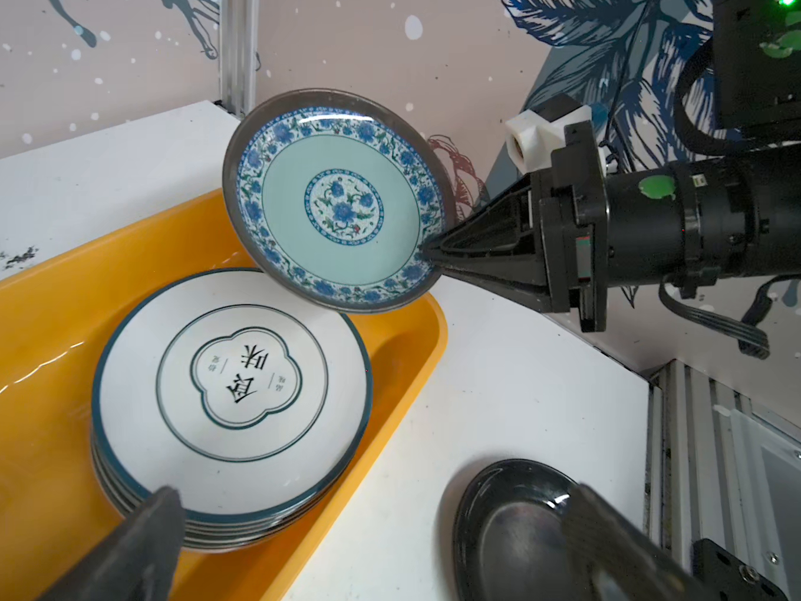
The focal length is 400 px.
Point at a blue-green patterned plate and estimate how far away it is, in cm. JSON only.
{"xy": [335, 180], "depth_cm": 26.7}
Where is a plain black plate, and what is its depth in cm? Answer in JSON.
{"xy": [516, 593], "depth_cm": 27.6}
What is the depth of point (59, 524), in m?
0.239
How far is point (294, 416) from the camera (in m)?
0.276
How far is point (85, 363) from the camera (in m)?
0.302
